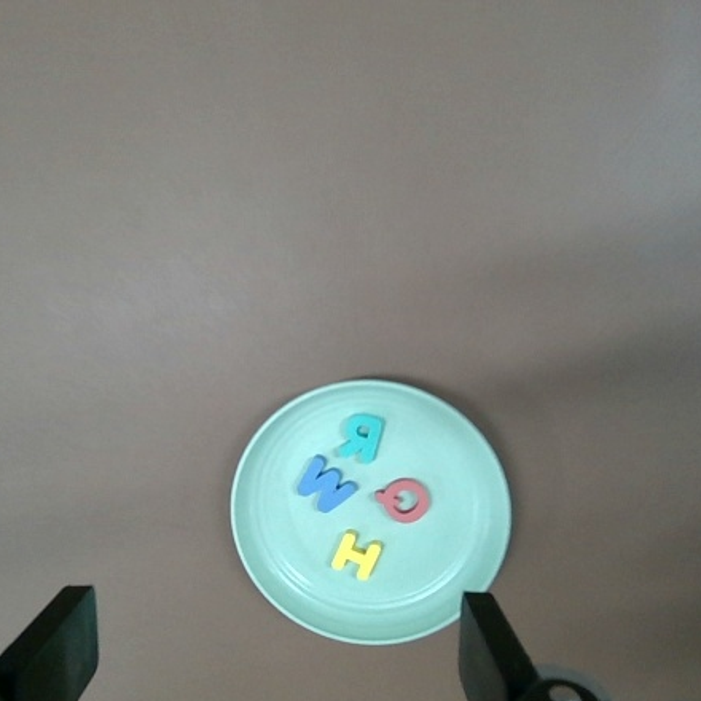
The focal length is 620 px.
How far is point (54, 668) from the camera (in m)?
0.126
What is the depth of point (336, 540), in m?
0.470
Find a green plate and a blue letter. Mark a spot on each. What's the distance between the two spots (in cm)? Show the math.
Green plate: at (438, 553), depth ≈ 45.9 cm
Blue letter: at (319, 478), depth ≈ 45.9 cm
Difference across the image ≈ 10.5 cm
Depth difference = 45.9 - 45.9 = 0.0 cm
Distance = sqrt(difference across the image^2 + depth difference^2) = sqrt(10.5^2 + 0.0^2) = 10.5 cm
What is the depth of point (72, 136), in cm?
44.6
